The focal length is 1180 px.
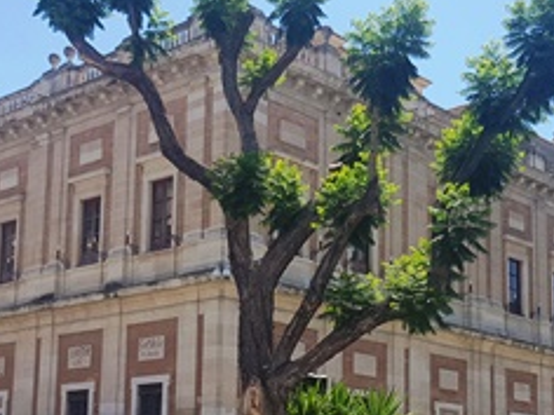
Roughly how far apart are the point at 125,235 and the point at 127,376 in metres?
3.74

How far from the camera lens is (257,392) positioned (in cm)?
1692

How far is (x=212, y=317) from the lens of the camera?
2813cm

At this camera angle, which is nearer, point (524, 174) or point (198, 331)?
point (198, 331)

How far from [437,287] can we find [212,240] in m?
11.8

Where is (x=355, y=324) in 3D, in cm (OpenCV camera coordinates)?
(120, 178, 1776)

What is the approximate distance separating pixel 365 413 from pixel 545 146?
961 inches

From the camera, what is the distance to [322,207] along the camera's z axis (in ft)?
59.2

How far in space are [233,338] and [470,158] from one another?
37.7ft

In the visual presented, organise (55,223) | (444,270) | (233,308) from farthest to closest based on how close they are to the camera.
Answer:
(55,223), (233,308), (444,270)

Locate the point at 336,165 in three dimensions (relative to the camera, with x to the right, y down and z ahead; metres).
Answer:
(1.05, -0.73, 20.54)

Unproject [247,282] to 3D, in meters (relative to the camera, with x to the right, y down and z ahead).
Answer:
(-0.44, 1.14, 17.84)

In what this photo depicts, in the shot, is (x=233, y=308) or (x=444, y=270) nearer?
(x=444, y=270)

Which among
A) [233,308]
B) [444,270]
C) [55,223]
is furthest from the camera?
[55,223]

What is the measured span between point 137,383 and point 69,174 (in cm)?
704

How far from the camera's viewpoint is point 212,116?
96.5 ft

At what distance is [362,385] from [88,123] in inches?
419

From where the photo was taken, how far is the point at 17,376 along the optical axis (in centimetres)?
3305

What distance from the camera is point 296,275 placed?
29588 mm

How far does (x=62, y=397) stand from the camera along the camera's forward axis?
31.7 meters

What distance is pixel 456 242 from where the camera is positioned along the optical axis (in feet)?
57.0

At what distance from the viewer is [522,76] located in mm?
17790
